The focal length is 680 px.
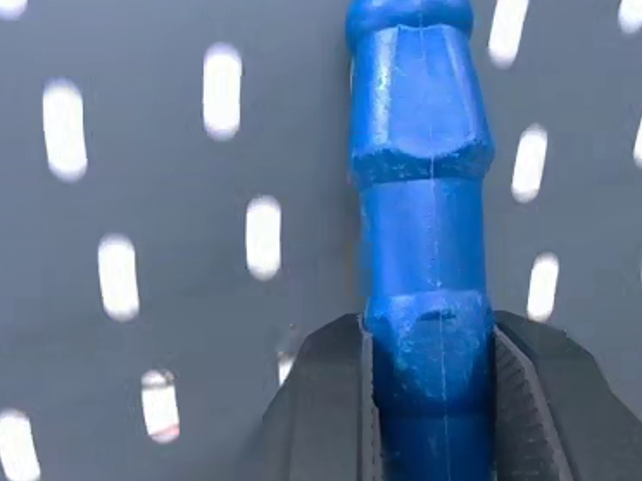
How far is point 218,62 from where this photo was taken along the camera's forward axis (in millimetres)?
106

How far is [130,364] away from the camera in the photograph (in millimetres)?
114

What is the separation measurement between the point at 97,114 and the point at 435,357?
62 millimetres

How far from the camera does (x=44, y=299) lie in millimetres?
110

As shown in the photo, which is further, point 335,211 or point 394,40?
point 335,211

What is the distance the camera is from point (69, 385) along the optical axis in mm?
113

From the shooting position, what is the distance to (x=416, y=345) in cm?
8.5

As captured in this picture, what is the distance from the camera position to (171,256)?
11.1cm

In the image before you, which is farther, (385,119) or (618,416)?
(385,119)

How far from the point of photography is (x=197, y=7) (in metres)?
0.104

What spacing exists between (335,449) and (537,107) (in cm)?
7.2

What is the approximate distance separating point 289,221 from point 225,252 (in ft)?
0.038

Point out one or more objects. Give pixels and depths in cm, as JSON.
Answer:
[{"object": "small screwdriver", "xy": [416, 81], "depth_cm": 8.9}]

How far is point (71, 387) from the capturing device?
113mm

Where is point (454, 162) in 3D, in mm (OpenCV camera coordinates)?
(17, -10, 87)

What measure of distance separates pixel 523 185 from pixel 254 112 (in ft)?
0.153

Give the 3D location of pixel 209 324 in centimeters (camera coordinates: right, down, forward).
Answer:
(-1.8, 1.4, 11.4)
